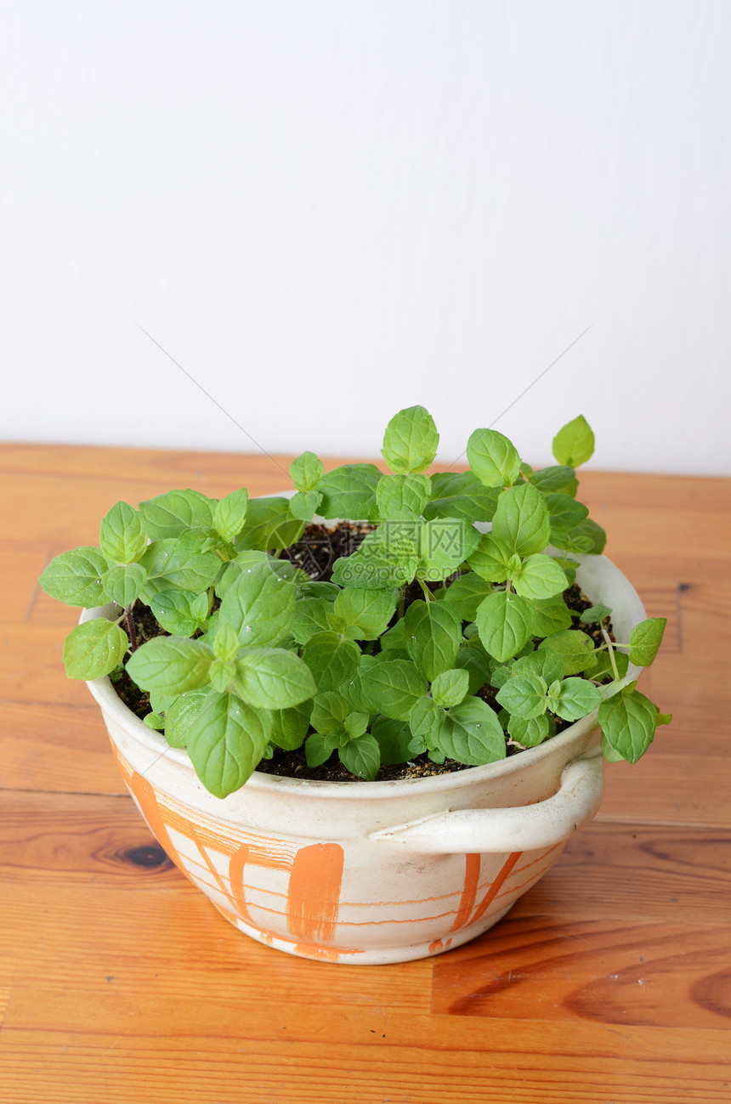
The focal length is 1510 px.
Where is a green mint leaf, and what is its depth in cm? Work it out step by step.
Pixel: (226, 742)
Edge pixels: (221, 796), (231, 693)
Apparent span = √((231 - 221)² + (796 - 693)²) = 103 px
Physical span ≈ 3.7 cm
Distance from the camera = focal length × physical span / apparent span = 1510 × 3.7 / 103 = 54.2 cm
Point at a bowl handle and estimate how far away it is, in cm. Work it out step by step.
Pixel: (508, 820)
Edge pixels: (369, 838), (603, 792)
Apparent span = √((603 - 369)² + (838 - 792)²) = 238 px
Physical span ≈ 9.0 cm
Distance from the camera = focal length × physical span / apparent span = 1510 × 9.0 / 238 = 57.1 cm
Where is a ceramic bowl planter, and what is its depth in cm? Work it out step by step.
Pixel: (370, 834)
Edge pixels: (176, 860), (600, 798)
Apparent span = √((600 - 176)² + (860 - 798)²) = 429 px
Physical span ≈ 16.9 cm
Distance from the camera = focal length × physical span / apparent span = 1510 × 16.9 / 429 = 59.5 cm
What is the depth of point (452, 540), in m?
0.593
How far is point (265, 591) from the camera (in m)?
0.554
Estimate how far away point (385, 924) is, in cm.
62.1
